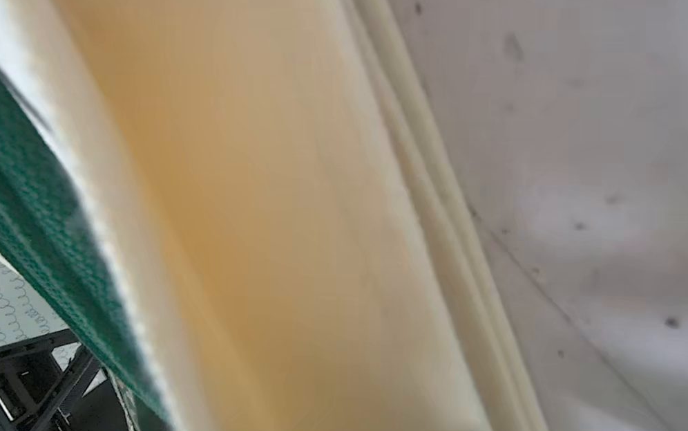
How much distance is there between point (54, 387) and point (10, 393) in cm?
2.6

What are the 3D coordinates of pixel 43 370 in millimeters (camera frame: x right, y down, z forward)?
(-220, 105, 317)

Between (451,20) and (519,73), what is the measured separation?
0.038ft

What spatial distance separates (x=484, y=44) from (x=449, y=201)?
2.6 cm

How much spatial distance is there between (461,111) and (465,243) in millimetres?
23

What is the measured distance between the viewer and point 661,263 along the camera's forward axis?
0.068m

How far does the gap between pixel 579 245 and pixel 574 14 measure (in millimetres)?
32

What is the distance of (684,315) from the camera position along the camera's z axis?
6.9 centimetres

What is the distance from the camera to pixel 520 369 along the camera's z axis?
0.300 feet

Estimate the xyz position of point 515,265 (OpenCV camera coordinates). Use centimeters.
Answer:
(3.0, 0.8, 8.4)

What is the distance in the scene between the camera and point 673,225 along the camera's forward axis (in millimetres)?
64

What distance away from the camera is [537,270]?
0.082m

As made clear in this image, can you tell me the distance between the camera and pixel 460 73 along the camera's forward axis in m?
0.072

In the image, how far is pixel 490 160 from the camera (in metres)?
0.077

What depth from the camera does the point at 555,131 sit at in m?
0.068

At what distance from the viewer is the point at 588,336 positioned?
81mm

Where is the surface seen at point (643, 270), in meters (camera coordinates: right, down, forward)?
(0.042, 0.007, 0.070)

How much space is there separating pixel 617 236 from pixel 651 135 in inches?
0.60
